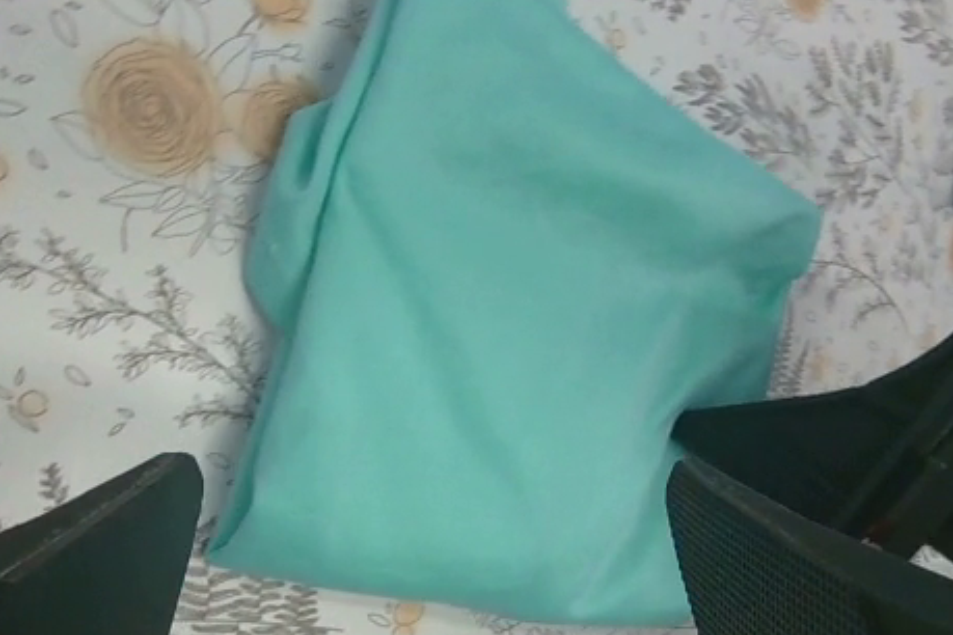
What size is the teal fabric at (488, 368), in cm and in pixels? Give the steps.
Physical size ≈ 21.1 cm
Opposite edges: (411, 598), (598, 46)
Apparent size = sqrt((598 - 411)^2 + (598 - 46)^2) = 583 px
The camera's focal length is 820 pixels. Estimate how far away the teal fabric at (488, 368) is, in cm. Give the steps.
Depth = focal length * physical size / apparent size = 820 * 21.1 / 583 = 29.7 cm
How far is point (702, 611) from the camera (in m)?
0.129
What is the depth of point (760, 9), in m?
0.375
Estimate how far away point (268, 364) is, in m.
0.268
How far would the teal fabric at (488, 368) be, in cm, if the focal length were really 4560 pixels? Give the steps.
Depth = focal length * physical size / apparent size = 4560 * 21.1 / 583 = 165.0 cm
